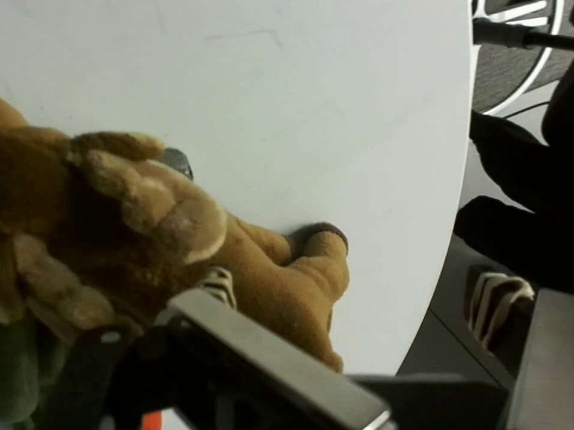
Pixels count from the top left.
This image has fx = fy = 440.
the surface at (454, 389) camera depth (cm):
9.4
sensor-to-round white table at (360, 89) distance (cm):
25.3
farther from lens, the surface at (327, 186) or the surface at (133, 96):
surface at (327, 186)
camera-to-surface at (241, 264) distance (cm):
16.1
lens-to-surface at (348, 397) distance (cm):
7.7
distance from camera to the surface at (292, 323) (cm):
16.0
